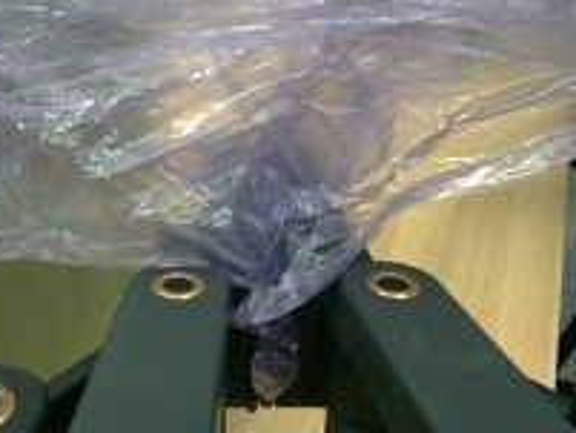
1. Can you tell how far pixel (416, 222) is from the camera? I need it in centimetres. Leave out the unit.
36.4
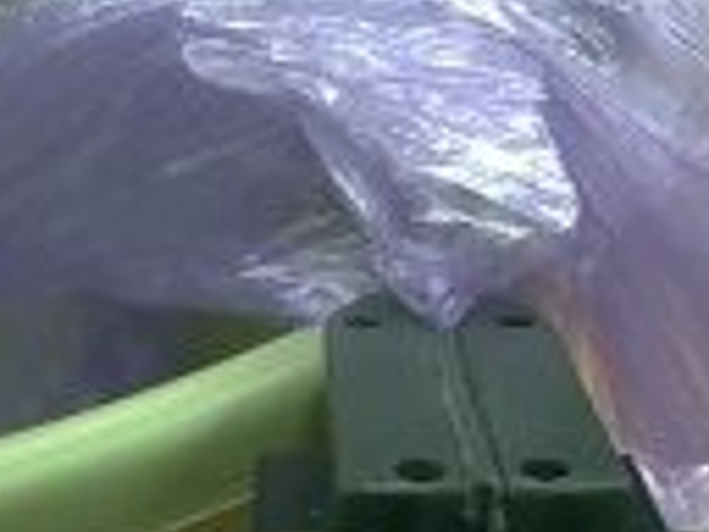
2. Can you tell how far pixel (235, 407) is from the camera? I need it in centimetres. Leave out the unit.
9.4
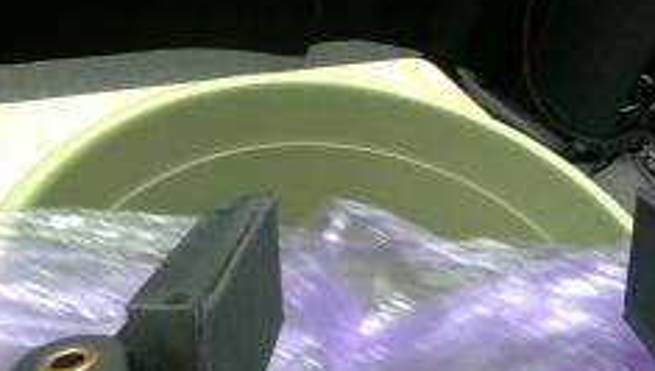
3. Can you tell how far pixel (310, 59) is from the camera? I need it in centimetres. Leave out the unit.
172.3
